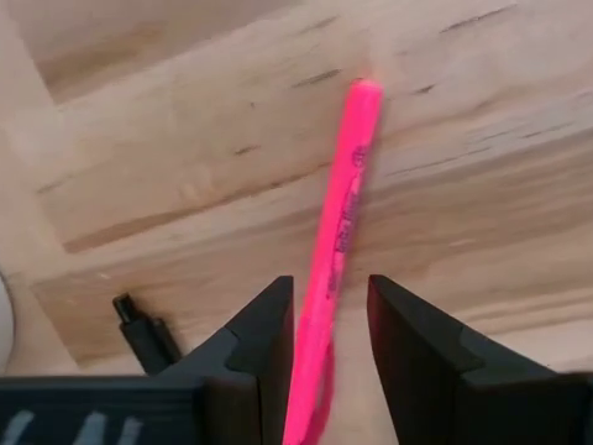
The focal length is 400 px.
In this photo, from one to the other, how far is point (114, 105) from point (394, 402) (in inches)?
4.50

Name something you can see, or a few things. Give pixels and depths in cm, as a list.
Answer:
- black pen [145, 334]: 14.3 cm

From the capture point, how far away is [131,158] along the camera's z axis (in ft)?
0.422

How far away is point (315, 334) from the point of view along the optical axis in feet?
0.431

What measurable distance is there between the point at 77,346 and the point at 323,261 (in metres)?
0.105

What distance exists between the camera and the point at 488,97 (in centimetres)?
11.2

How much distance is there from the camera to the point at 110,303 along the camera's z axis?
0.147 m

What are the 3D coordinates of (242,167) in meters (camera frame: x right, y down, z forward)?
(-0.017, -0.017, 0.126)

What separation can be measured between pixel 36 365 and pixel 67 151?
9.1 centimetres

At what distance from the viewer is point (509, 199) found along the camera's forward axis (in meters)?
0.120

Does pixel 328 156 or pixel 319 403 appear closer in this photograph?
pixel 328 156

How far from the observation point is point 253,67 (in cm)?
11.6

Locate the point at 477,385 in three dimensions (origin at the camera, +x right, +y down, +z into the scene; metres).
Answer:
(0.025, 0.023, 0.056)

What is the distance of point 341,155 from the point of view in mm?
117

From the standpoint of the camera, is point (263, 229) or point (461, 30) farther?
point (263, 229)

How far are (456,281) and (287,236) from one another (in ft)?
0.187

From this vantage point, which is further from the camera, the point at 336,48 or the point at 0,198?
the point at 0,198

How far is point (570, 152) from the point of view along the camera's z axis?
11.4 cm
